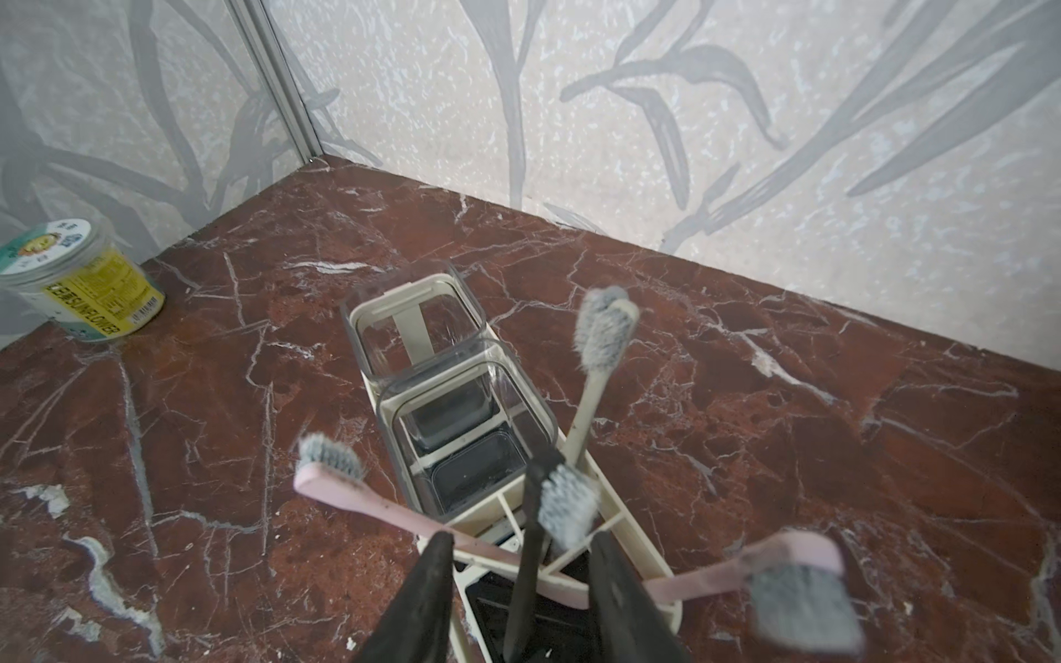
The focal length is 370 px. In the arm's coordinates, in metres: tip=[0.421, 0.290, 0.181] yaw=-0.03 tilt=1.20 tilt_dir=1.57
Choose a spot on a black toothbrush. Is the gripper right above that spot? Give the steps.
Black toothbrush: at (531, 567)
Spot straight below the gripper: (521, 554)
Gap right in the image ~ 0.002 m
Gap up in the image ~ -0.003 m
Image right, in the arm's axes = (cos(yaw), sin(yaw)) = (cos(-0.03), sin(-0.03)) = (1.000, -0.030)
Image up, in the arm's axes = (-sin(yaw), cos(yaw)) = (0.030, 1.000)
Move = gap right * image right + gap up * image up = 0.002 * (1.000, -0.030) + (-0.003) * (0.030, 1.000) = (0.002, -0.003) m
New position = tip + move = (0.421, 0.290) + (0.002, -0.003) = (0.423, 0.287) m
Distance to move = sqrt(0.002**2 + (-0.003)**2) = 0.004 m
Lined up (within 0.02 m)? 0.004 < 0.02, so yes
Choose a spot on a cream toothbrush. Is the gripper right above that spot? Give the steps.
Cream toothbrush: at (595, 396)
Spot straight below the gripper: (521, 554)
Gap right in the image ~ 0.026 m
Gap up in the image ~ 0.048 m
Image right, in the arm's axes = (cos(yaw), sin(yaw)) = (cos(-0.03), sin(-0.03)) = (1.000, -0.030)
Image up, in the arm's axes = (-sin(yaw), cos(yaw)) = (0.030, 1.000)
Move = gap right * image right + gap up * image up = 0.026 * (1.000, -0.030) + 0.048 * (0.030, 1.000) = (0.027, 0.047) m
New position = tip + move = (0.421, 0.290) + (0.027, 0.047) = (0.448, 0.337) m
Distance to move = sqrt(0.027**2 + 0.047**2) = 0.054 m
Lined up (within 0.02 m)? 0.054 >= 0.02, so no
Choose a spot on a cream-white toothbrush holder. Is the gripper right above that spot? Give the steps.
Cream-white toothbrush holder: at (402, 302)
Spot straight below the gripper: (521, 554)
Gap right in the image ~ -0.090 m
Gap up in the image ~ 0.167 m
Image right, in the arm's axes = (cos(yaw), sin(yaw)) = (cos(-0.03), sin(-0.03)) = (1.000, -0.030)
Image up, in the arm's axes = (-sin(yaw), cos(yaw)) = (0.030, 1.000)
Move = gap right * image right + gap up * image up = -0.090 * (1.000, -0.030) + 0.167 * (0.030, 1.000) = (-0.085, 0.170) m
New position = tip + move = (0.421, 0.290) + (-0.085, 0.170) = (0.336, 0.460) m
Distance to move = sqrt((-0.085)**2 + 0.170**2) = 0.190 m
Lined up (within 0.02 m)? 0.190 >= 0.02, so no
